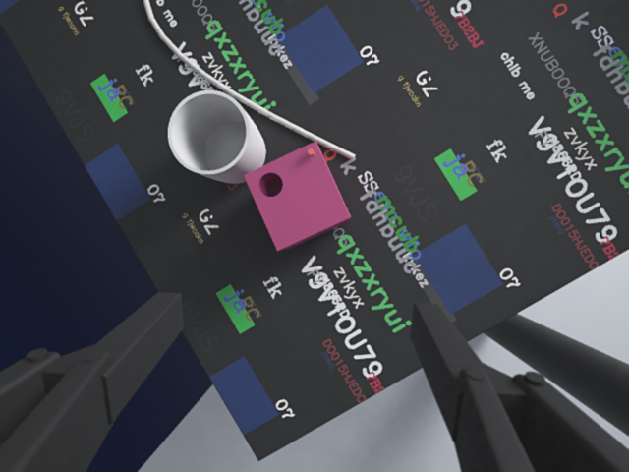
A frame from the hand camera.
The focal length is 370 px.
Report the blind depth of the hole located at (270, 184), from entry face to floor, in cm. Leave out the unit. 3
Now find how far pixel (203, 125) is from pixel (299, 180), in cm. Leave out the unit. 13
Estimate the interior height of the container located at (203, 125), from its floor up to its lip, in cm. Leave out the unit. 7
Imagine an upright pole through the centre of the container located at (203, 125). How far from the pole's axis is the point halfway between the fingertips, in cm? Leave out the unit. 15
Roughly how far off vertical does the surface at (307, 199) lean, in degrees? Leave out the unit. 90
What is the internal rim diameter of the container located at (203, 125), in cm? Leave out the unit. 6
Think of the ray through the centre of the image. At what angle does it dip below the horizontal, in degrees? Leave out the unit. 86
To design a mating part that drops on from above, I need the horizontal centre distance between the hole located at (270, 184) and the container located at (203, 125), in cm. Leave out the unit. 7
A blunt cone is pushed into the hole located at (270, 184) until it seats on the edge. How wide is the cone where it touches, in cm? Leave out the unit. 2
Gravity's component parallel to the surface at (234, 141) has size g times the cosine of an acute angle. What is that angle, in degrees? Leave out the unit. 90
